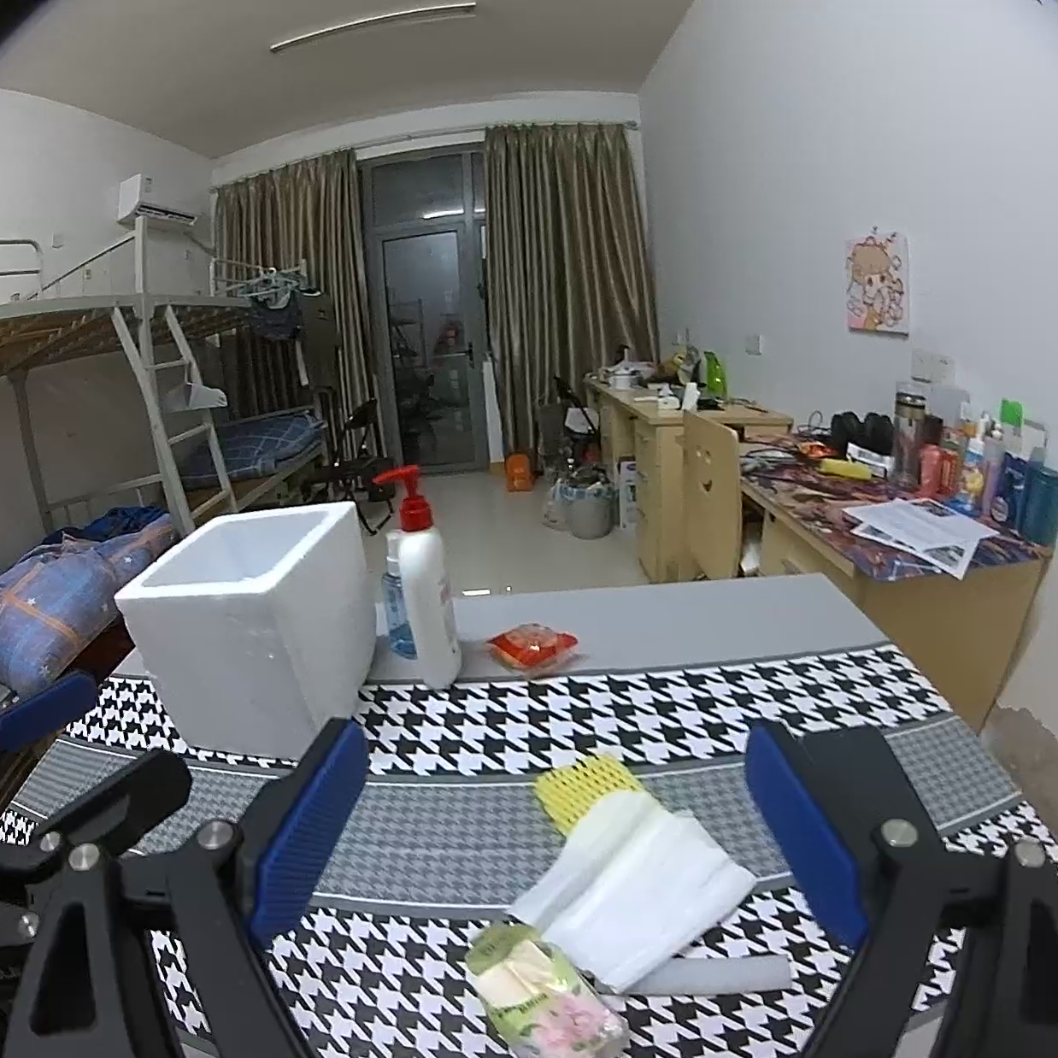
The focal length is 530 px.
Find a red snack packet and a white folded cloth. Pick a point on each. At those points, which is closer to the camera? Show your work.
Red snack packet: at (532, 646), depth ~ 48.3 cm
White folded cloth: at (639, 884), depth ~ 26.5 cm
Comparison: 26.5 < 48.3
Answer: white folded cloth
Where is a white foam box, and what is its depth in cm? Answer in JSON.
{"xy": [255, 623], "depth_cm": 31.7}
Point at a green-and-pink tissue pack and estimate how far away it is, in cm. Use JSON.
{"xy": [549, 1008], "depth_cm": 18.9}
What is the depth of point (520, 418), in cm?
371.8
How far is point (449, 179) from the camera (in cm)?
304.2
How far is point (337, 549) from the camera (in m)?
0.419
